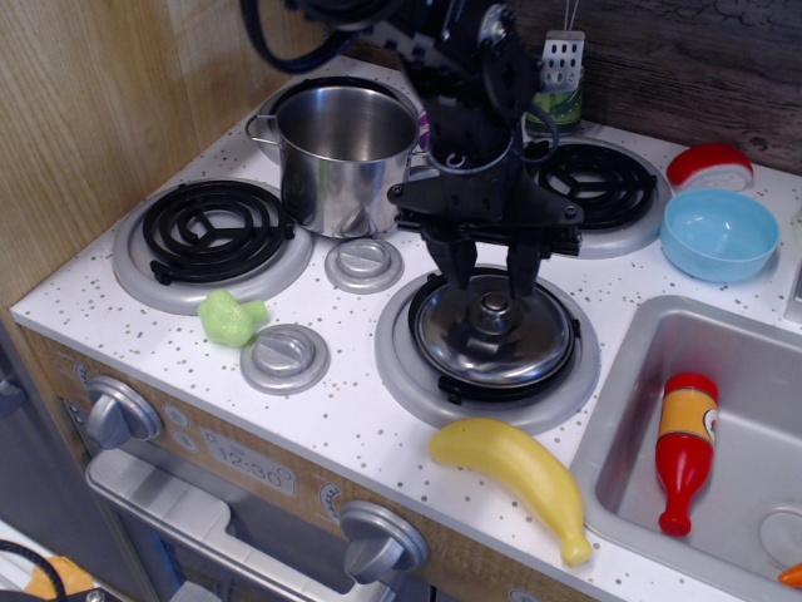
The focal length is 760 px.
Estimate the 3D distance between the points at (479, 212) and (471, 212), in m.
0.004
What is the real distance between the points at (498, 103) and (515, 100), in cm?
1.9
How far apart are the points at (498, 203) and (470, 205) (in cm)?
1.5
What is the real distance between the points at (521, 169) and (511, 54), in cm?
9.7
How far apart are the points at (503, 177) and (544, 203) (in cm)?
3.1
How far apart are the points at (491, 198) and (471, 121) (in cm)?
5.3
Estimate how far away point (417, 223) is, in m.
0.419
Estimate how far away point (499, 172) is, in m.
0.356
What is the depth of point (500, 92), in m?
0.309
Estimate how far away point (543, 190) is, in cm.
38.7
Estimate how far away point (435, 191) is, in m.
0.402
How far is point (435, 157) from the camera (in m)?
0.353
